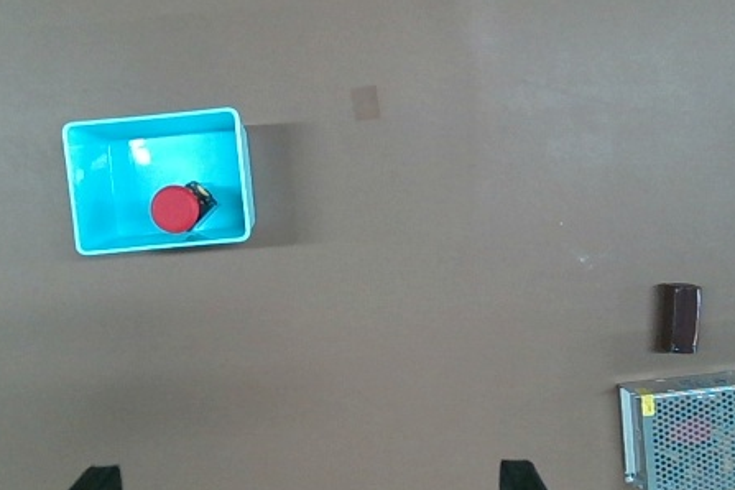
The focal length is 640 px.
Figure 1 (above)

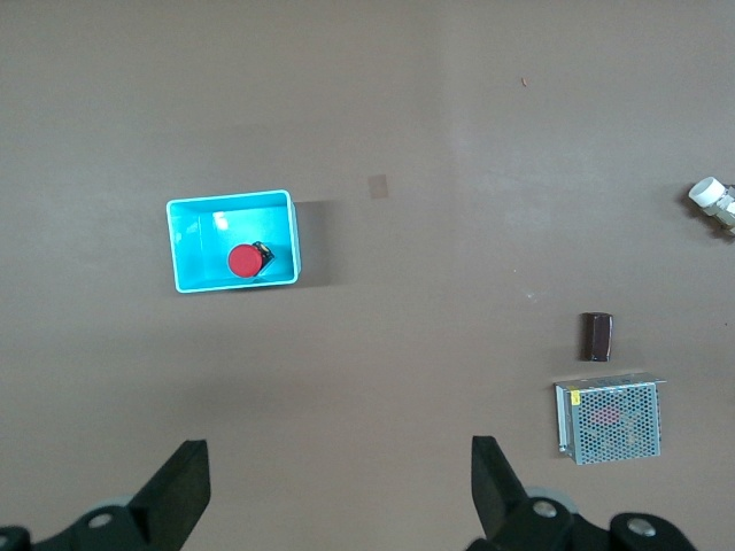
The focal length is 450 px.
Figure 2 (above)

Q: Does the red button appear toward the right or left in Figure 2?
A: left
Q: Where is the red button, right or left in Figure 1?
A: left
